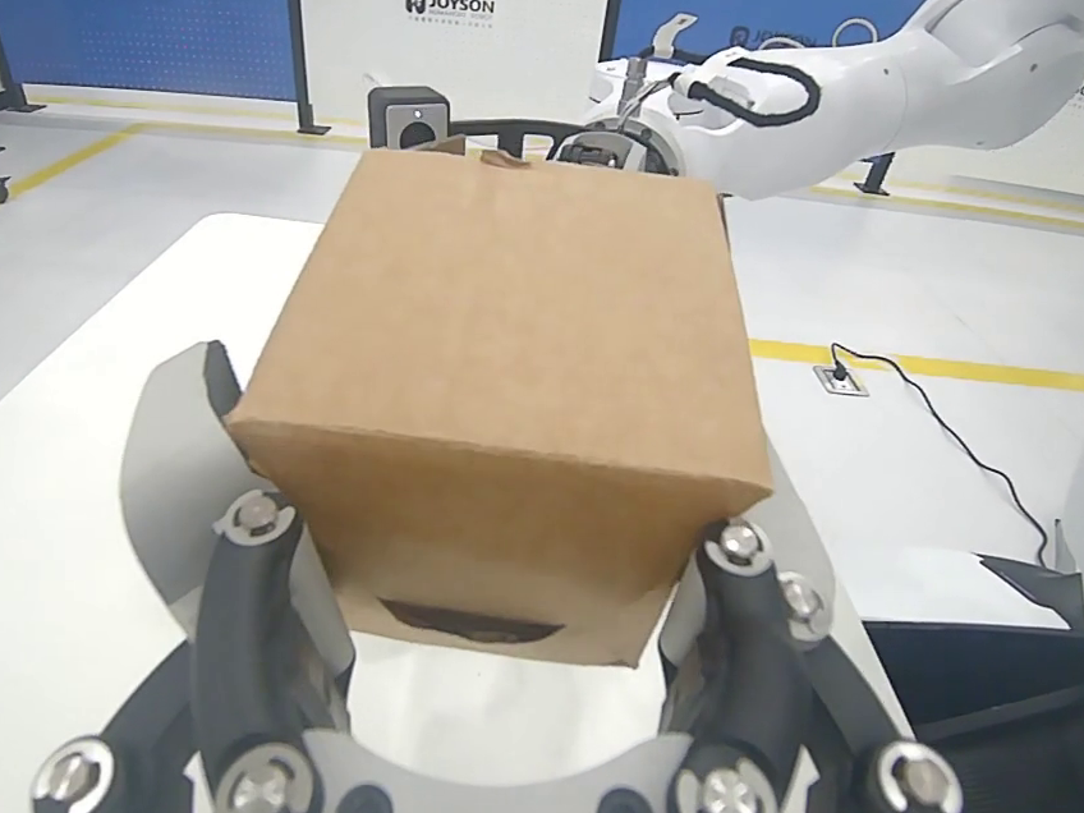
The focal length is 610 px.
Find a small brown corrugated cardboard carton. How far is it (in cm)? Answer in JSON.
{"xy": [499, 396], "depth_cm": 9.1}
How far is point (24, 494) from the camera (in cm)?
36.9
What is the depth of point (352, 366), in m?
0.092
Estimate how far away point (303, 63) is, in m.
2.869
